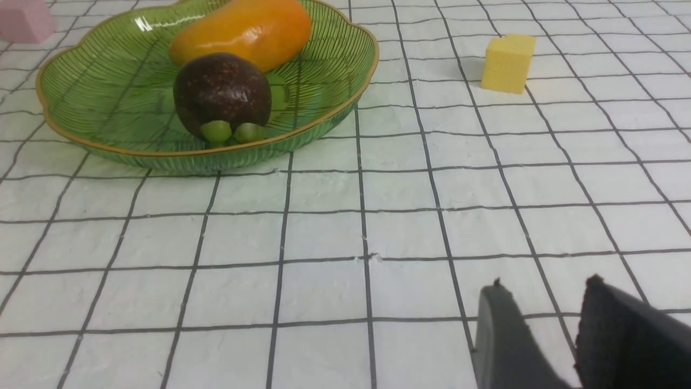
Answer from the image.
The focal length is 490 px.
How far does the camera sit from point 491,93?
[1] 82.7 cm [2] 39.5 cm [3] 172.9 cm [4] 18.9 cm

2

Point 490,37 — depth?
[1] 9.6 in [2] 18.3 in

2

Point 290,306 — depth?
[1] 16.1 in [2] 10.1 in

2

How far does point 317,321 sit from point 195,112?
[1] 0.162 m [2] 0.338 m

1

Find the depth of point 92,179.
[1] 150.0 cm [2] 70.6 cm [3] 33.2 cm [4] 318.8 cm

3

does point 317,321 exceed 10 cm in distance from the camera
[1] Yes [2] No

1

